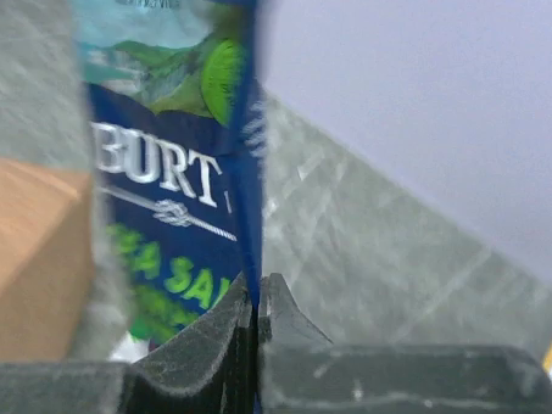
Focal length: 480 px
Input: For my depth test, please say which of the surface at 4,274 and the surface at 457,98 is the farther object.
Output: The surface at 457,98, by depth.
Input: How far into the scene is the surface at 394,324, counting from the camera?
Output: Depth: 56.7 centimetres.
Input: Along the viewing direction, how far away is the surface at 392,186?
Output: Looks like 69.2 centimetres.
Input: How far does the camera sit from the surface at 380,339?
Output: Depth: 55.2 centimetres.
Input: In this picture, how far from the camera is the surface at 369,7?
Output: Approximately 57.0 centimetres.
